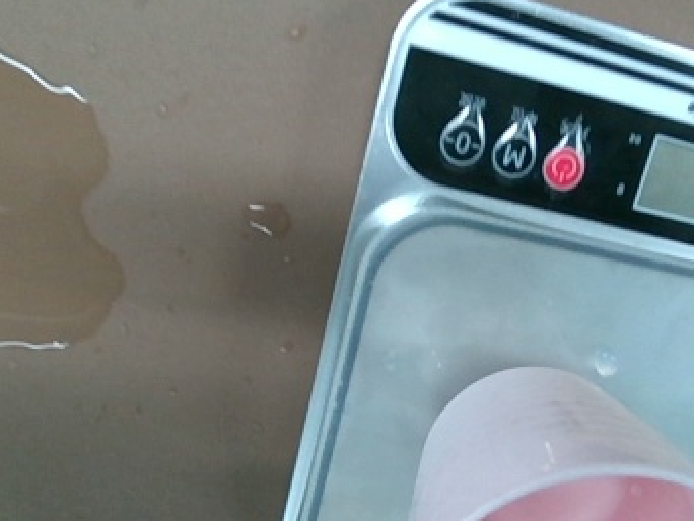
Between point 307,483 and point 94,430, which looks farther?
point 94,430

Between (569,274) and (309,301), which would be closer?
(569,274)

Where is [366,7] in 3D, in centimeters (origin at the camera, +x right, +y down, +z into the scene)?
(0.6, -6.7, 21.3)

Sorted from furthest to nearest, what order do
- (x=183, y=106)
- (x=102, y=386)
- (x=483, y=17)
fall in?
(x=102, y=386) → (x=183, y=106) → (x=483, y=17)

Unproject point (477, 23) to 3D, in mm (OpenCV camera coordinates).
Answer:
(33, -59, 198)

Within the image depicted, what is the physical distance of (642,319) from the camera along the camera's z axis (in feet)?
0.69

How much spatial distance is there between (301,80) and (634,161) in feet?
0.31

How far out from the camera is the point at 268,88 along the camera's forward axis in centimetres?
21.8

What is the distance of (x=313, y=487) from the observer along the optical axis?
21.7 cm

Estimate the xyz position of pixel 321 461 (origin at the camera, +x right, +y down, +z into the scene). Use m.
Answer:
(-0.007, 0.055, 0.215)

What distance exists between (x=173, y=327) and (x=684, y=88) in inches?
6.26

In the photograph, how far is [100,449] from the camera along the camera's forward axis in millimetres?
247

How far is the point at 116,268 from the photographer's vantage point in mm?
230

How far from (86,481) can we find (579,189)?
17.2 cm

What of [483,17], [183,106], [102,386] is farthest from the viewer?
[102,386]

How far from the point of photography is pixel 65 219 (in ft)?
0.74

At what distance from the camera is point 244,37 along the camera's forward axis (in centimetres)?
21.4

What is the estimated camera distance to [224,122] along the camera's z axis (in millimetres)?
220

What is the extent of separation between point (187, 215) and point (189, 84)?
0.117 feet

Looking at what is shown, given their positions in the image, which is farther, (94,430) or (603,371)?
(94,430)

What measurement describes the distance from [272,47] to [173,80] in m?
0.03

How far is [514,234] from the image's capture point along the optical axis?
0.20 m

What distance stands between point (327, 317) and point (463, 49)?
8.0 centimetres
